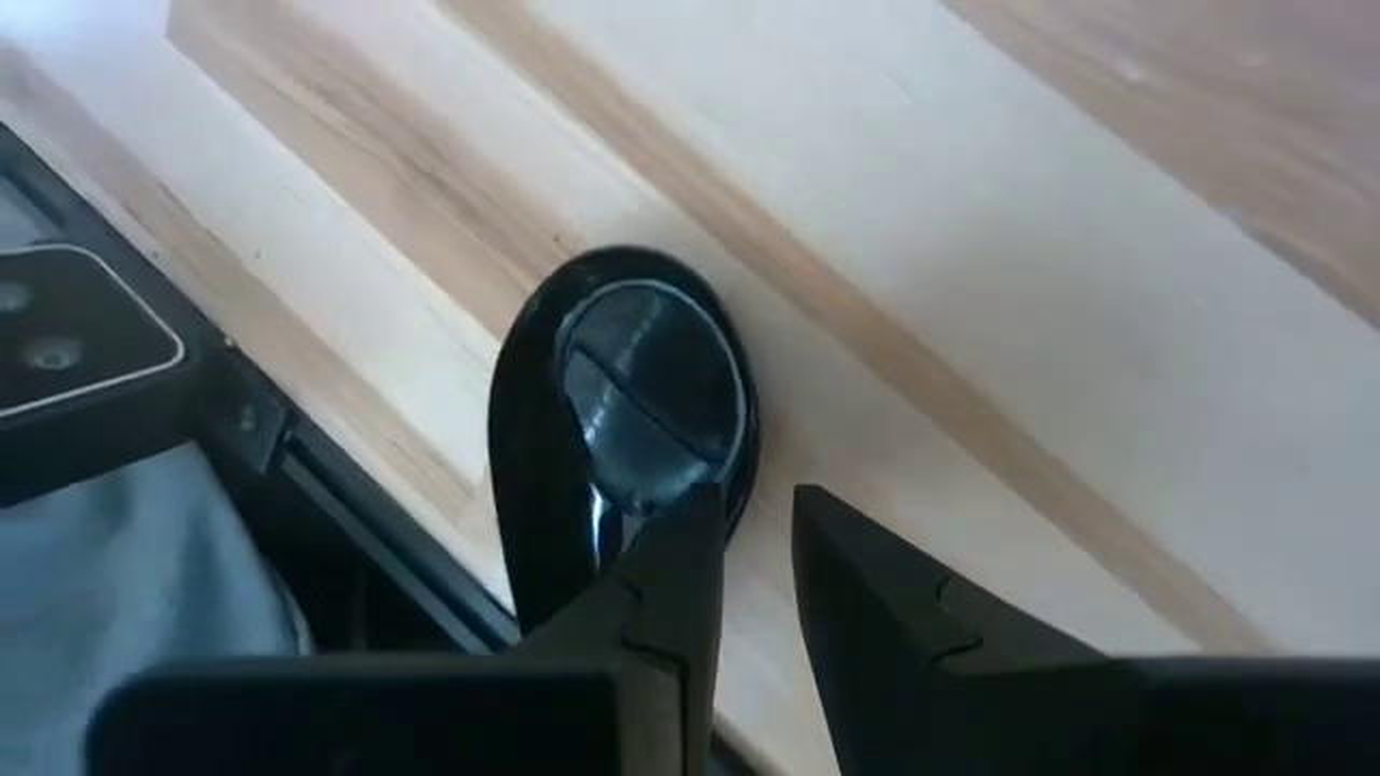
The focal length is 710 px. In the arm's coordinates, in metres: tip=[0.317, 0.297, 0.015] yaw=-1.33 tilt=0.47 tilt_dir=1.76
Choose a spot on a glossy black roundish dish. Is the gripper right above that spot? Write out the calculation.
Glossy black roundish dish: at (626, 395)
Going straight down, the gripper lands at: (792, 476)
Offset right in the image ≈ -0.026 m
Offset up in the image ≈ 0.013 m
Image right, in the arm's axes = (cos(yaw), sin(yaw)) = (cos(-1.33), sin(-1.33)) = (0.238, -0.971)
Image up, in the arm's axes = (-sin(yaw), cos(yaw)) = (0.971, 0.238)
Move = offset right × image right + offset up × image up = -0.026 × (0.238, -0.971) + 0.013 × (0.971, 0.238) = (0.006, 0.028) m
Target = tip + move = (0.317, 0.297) + (0.006, 0.028) = (0.323, 0.325) m
Length of the move = √(0.006² + 0.028²) = 0.029 m
Lined up (within 0.02 m)? 0.029 ≥ 0.02, so no
